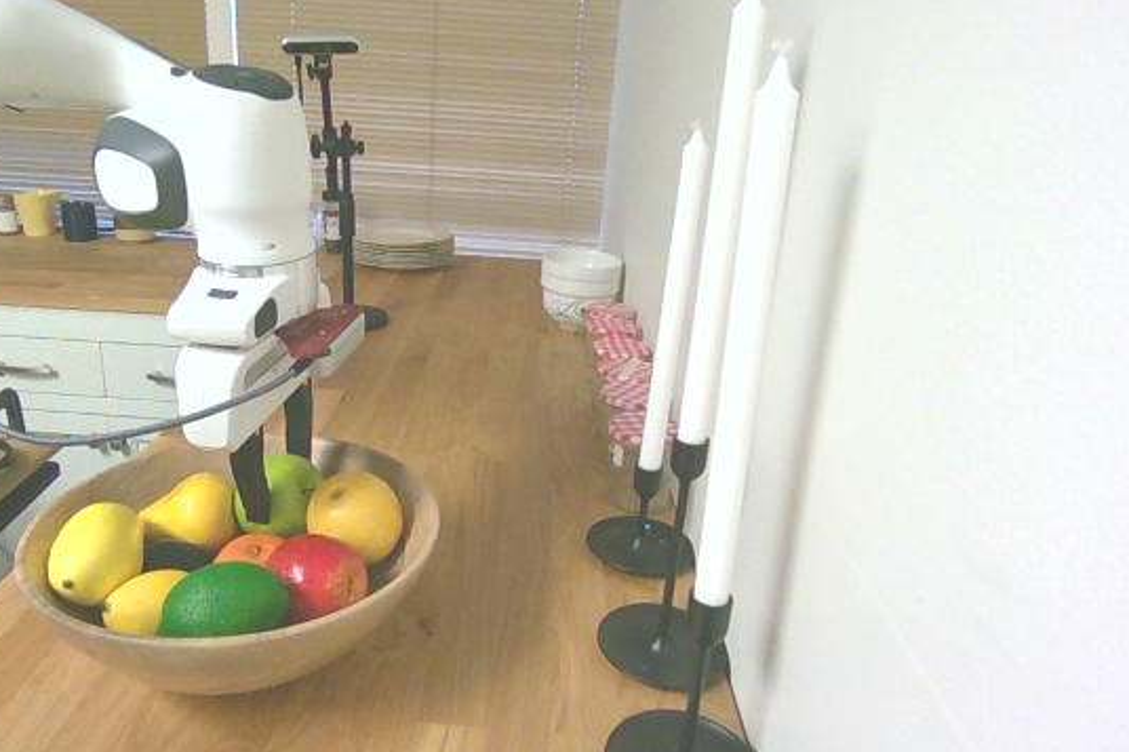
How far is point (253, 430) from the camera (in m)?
0.626
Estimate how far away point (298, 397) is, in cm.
70.9
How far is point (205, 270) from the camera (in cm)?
59.5
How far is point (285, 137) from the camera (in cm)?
56.0
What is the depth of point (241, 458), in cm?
63.0
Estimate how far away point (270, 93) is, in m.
0.551
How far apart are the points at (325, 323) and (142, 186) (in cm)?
19.6
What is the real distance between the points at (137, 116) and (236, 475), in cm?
27.7
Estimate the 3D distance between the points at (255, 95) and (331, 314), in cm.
22.9
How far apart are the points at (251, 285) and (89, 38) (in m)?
0.301
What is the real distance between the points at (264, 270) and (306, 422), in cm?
18.2
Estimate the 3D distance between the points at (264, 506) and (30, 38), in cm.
42.9
